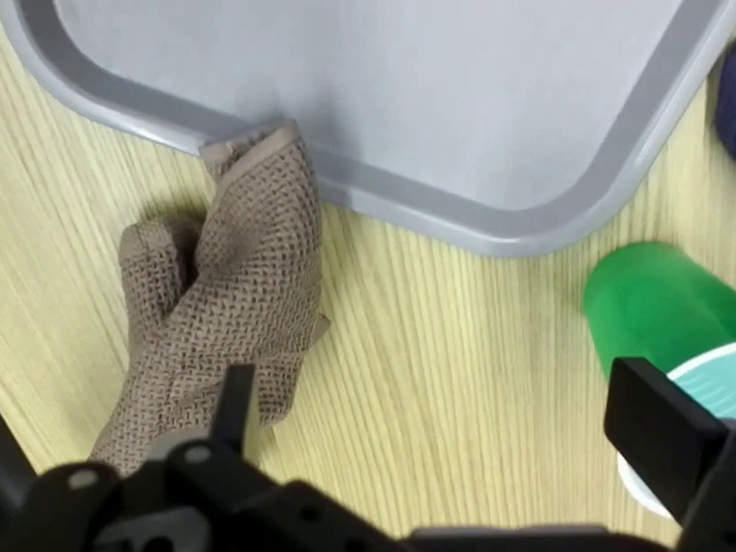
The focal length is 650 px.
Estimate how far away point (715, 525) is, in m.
0.09
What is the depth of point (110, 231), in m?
0.36
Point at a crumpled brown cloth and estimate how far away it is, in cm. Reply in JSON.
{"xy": [234, 295], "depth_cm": 28.2}
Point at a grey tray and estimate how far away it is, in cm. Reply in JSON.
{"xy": [491, 237], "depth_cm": 32.2}
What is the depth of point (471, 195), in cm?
32.7
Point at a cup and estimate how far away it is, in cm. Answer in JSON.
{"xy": [666, 300], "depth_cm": 28.2}
